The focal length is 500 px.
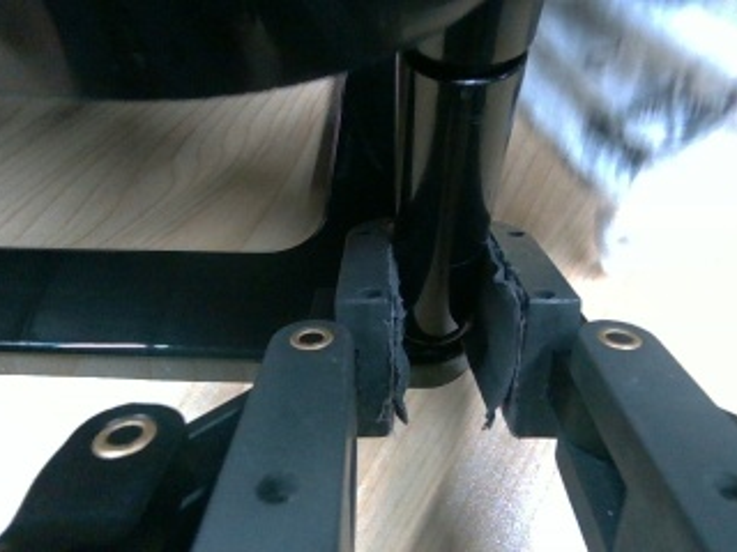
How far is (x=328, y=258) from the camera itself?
0.378 ft

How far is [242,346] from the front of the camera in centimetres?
10.4

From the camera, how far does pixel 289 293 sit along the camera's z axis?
0.109m

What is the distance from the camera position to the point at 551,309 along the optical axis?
7.4 cm

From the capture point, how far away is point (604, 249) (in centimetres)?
13.7

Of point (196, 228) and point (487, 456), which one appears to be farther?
point (196, 228)

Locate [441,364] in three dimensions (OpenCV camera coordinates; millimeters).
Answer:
(16, 19, 107)

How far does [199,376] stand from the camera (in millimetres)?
107

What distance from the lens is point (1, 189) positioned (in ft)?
0.519

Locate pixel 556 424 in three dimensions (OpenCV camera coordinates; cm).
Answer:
(3.2, 2.5, 8.2)

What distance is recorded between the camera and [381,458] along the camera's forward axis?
0.109 meters

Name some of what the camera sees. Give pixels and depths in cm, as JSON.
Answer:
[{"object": "stand", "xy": [109, 311], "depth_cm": 10.8}, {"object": "glossy black post", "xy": [454, 173], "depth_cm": 7.2}]

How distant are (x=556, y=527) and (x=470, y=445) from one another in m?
0.023

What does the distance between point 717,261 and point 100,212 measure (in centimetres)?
17.8

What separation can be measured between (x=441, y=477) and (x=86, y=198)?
13.0 cm

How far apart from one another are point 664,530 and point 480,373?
1.93 inches

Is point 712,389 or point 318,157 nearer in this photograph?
point 712,389

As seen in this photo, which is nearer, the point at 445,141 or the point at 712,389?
the point at 445,141
